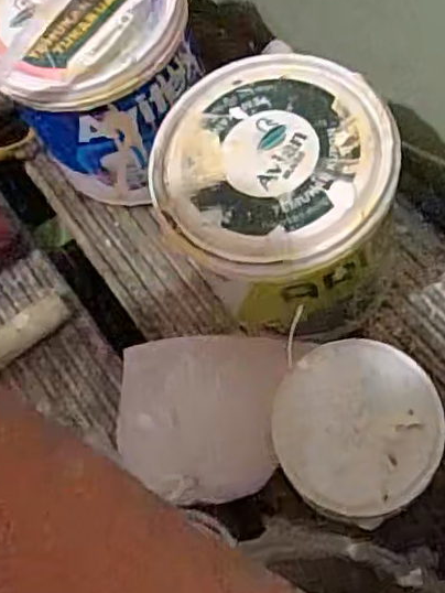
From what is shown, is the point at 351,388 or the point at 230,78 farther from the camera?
the point at 230,78

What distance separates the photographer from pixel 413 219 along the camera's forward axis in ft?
2.080

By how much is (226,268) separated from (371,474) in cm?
15.9

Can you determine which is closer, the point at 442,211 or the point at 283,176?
the point at 283,176

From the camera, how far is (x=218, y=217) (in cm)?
47.5

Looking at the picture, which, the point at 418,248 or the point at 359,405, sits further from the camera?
the point at 418,248

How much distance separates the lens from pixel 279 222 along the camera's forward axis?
1.525 ft

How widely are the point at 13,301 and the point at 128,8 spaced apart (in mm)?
302

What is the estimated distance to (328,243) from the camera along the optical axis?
452 millimetres

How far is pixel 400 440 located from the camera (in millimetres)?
434

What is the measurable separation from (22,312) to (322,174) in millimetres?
332

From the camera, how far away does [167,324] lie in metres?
0.684

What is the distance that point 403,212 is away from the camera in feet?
2.080

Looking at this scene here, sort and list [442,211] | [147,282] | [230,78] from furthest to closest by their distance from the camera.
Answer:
1. [147,282]
2. [442,211]
3. [230,78]

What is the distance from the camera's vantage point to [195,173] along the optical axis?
497mm

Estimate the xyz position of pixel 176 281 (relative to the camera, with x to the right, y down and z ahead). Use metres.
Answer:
(-0.044, -0.016, 0.688)

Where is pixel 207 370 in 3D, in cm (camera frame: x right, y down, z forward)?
(-1.0, 5.2, 51.9)

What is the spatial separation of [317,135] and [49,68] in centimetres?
22.2

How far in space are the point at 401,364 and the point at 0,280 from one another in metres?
0.429

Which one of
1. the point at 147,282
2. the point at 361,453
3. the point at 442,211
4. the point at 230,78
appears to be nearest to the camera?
the point at 361,453

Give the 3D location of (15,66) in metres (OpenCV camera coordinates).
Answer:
(-0.161, -0.178, 0.534)

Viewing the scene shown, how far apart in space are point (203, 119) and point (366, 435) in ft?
0.819

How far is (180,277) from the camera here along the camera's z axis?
2.254ft
